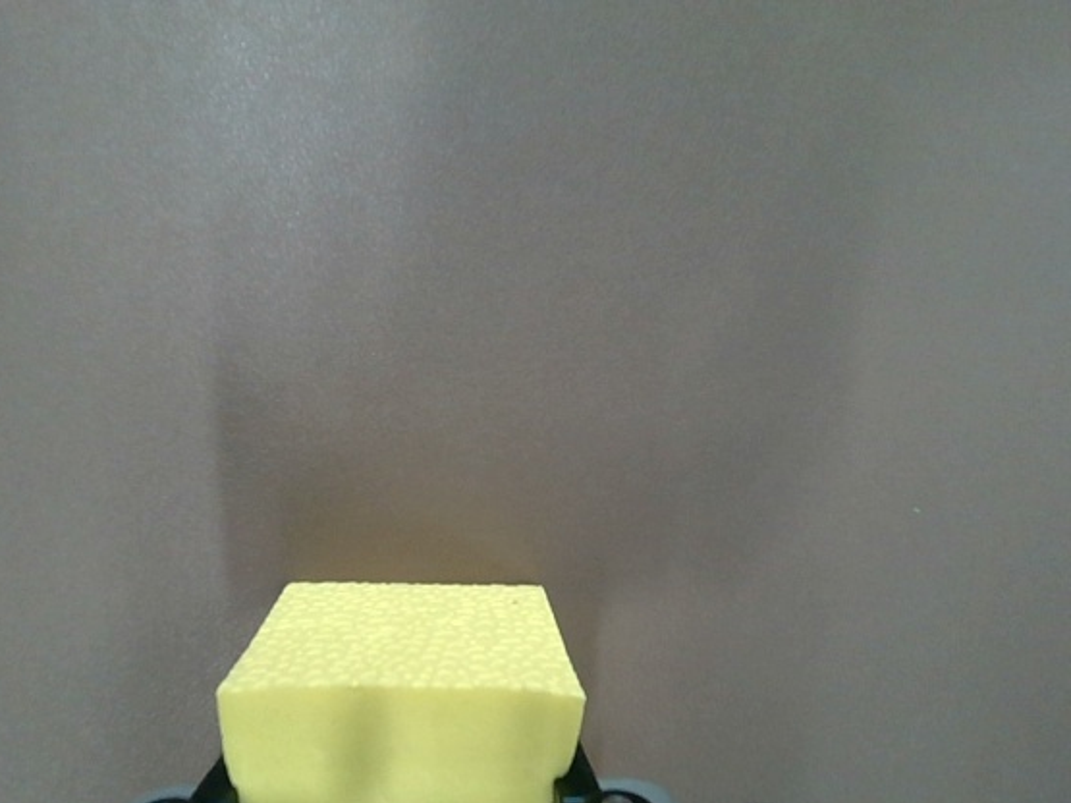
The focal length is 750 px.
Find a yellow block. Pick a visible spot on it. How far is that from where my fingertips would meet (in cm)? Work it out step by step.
Where the fingertips would meet: pixel (408, 738), depth ≈ 16.4 cm
Yellow block: pixel (400, 722), depth ≈ 11.5 cm
Ahead = object depth - fingertip depth = 11.5 - 16.4 = -4.9 cm
Right of the fingertips ≈ 0.2 cm
Down from the fingertips ≈ -2.0 cm
Total distance = sqrt(ahead^2 + right^2 + down^2) = sqrt((-4.9)^2 + 0.2^2 + (-2.0)^2) = 5.3 cm
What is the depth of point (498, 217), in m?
0.166
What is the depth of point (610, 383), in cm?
17.3
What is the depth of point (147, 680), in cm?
17.8
